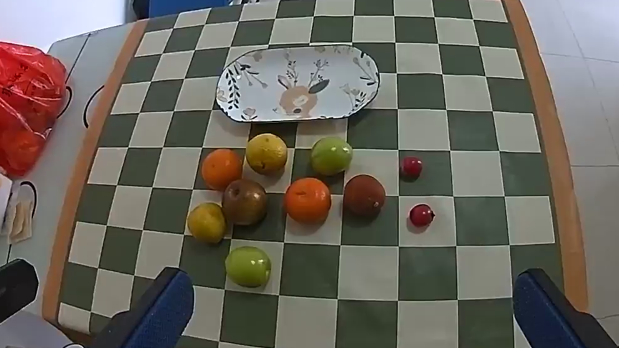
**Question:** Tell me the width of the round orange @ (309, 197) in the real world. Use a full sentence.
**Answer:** The real-world width of the round orange @ (309, 197) is close to 6.2 cm.

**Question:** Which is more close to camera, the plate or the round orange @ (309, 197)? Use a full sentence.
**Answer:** Comparing the plate with the round orange @ (309, 197), the nearer to the camera is the round orange.

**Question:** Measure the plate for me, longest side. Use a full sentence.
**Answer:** Based on the photo, the length of the plate is estimated at 27.1 cm.

